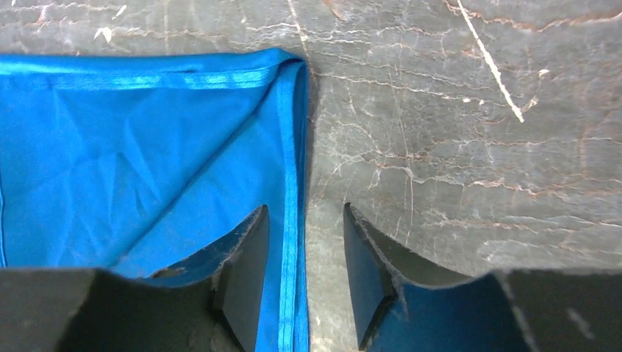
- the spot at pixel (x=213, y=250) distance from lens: 9.2 centimeters
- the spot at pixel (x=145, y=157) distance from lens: 20.2 centimeters
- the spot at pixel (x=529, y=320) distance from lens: 3.1 centimeters
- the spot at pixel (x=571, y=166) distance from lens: 15.1 centimeters
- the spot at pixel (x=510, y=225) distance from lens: 16.2 centimeters
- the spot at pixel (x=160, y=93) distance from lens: 19.1 centimeters
